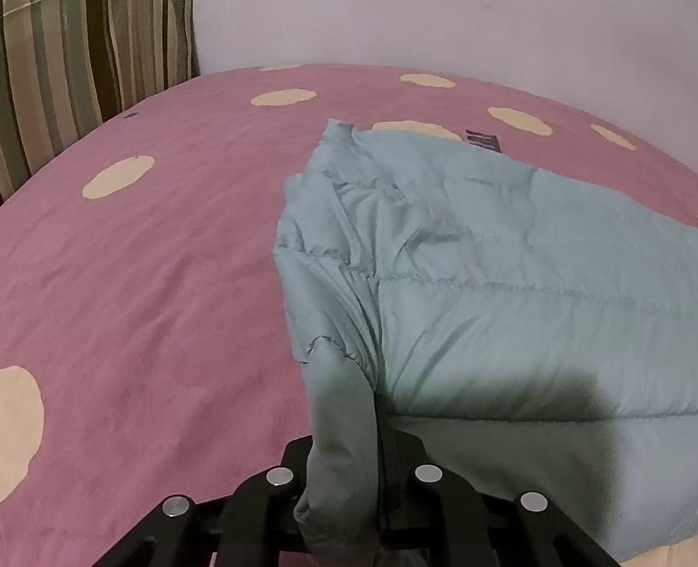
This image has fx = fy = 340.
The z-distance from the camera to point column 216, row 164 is 30.2 centimeters.
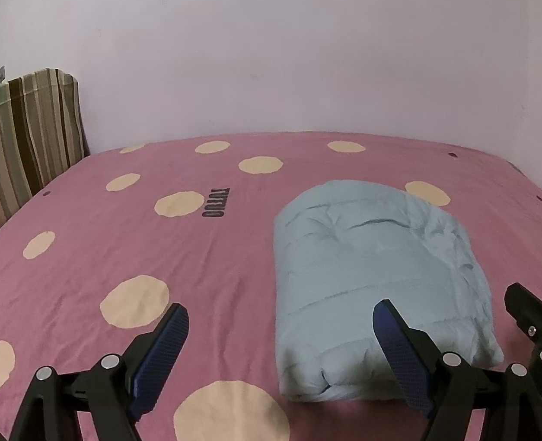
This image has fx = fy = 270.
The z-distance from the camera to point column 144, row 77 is 74.3 centimeters.
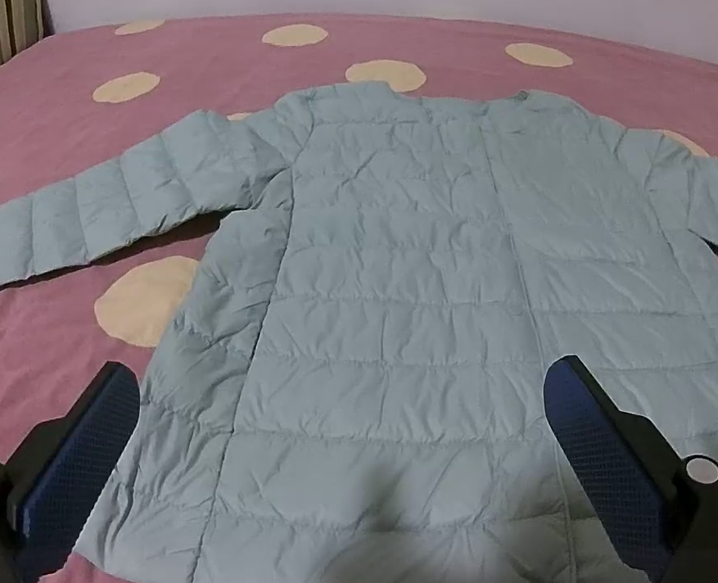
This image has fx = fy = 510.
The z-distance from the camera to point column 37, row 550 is 6.0 centimeters.
